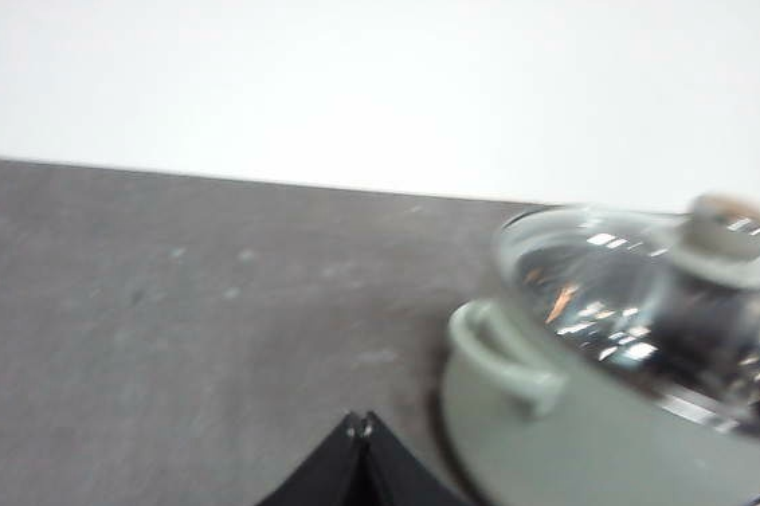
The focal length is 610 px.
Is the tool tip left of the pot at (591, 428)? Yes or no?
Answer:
yes
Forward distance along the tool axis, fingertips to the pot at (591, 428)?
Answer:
around 0.140 metres
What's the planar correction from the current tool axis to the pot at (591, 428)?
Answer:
right by 0.111 metres, then down by 0.085 metres
